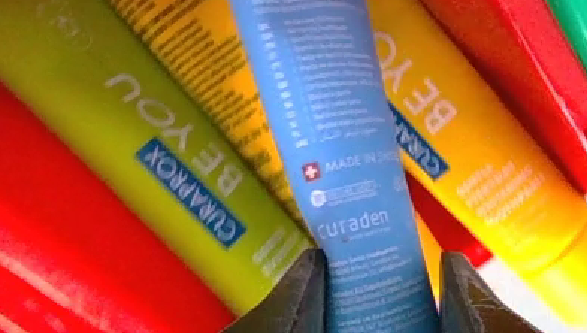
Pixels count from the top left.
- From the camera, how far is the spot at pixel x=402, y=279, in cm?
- 14 cm
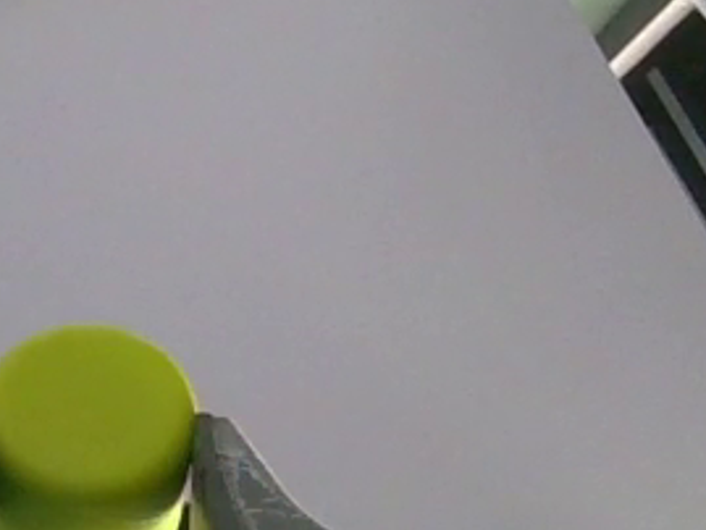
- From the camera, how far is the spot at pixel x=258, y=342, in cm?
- 85 cm
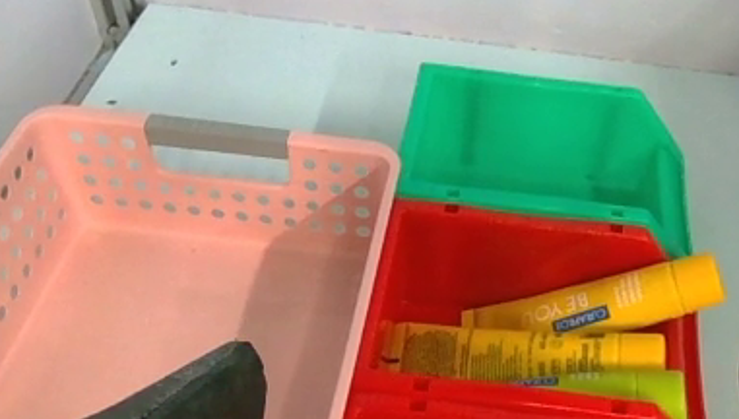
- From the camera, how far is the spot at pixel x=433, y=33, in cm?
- 71 cm
